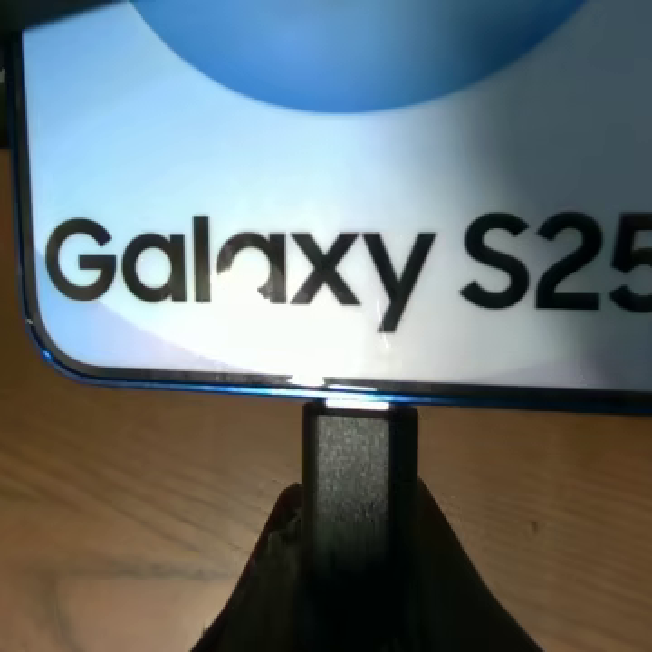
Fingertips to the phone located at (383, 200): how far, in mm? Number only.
59
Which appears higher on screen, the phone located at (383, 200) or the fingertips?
the phone located at (383, 200)
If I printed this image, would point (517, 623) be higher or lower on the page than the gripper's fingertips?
lower
